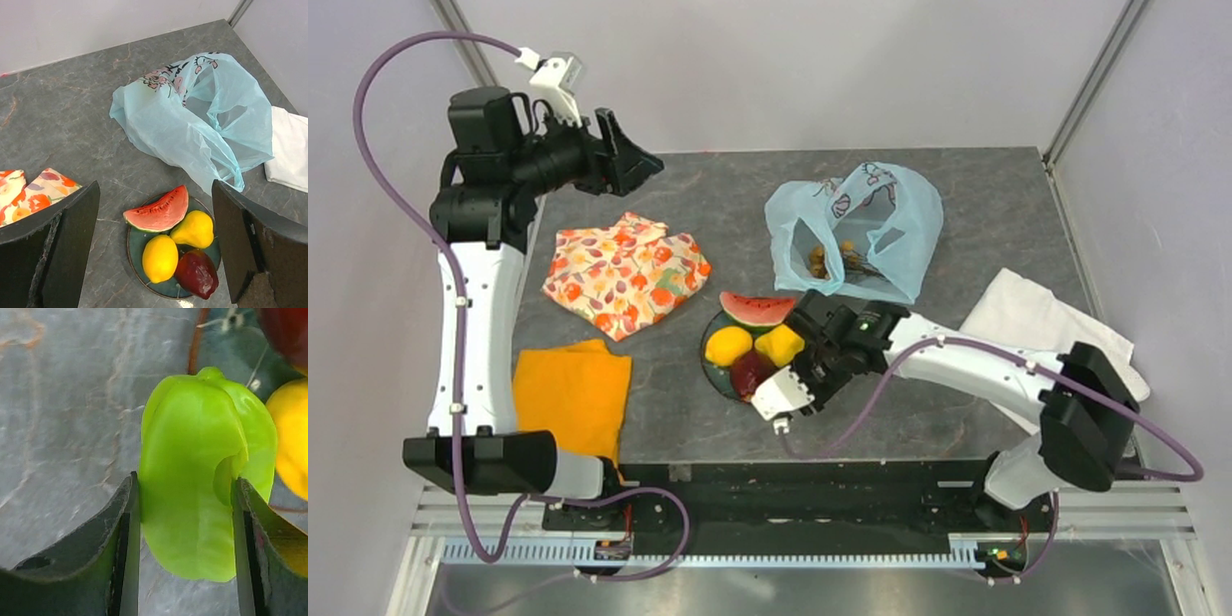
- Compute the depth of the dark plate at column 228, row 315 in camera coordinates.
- From the lens, the dark plate at column 228, row 315 is about 18.3 cm away.
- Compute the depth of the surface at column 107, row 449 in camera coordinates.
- From the lens, the surface at column 107, row 449 is about 23.5 cm away.
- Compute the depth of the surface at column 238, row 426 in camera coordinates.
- From the lens, the surface at column 238, row 426 is about 13.2 cm away.
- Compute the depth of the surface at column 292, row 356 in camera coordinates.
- From the lens, the surface at column 292, row 356 is about 15.6 cm away.
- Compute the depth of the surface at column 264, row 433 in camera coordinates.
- From the lens, the surface at column 264, row 433 is about 14.7 cm away.
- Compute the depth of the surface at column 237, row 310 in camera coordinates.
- From the lens, the surface at column 237, row 310 is about 18.3 cm away.
